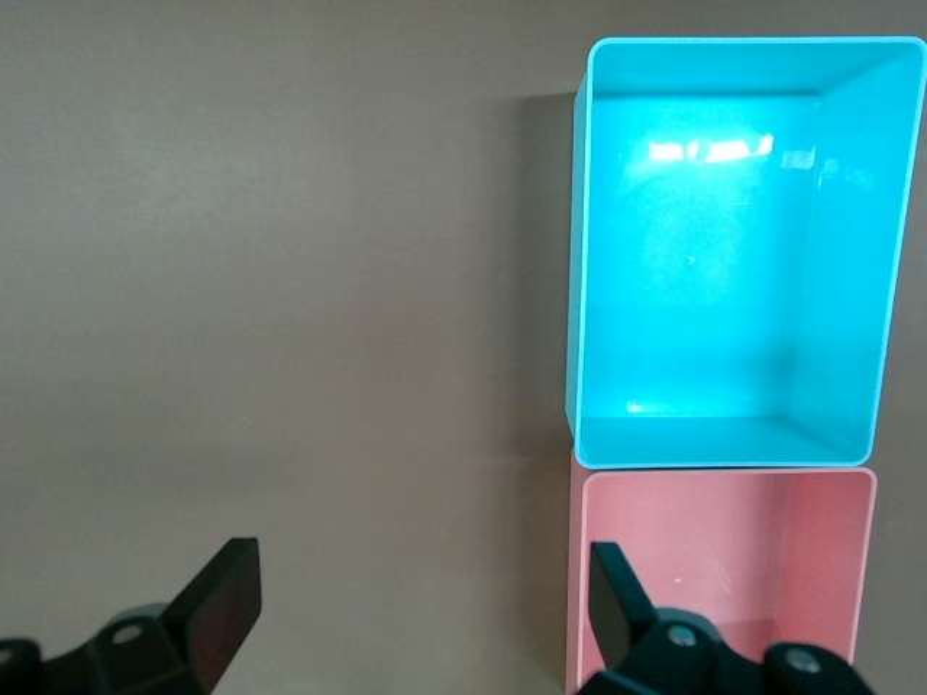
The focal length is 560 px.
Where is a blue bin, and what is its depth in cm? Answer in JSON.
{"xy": [742, 165], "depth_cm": 50.0}
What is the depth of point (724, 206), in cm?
50.7
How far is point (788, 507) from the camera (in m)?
0.558
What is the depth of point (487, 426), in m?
0.544
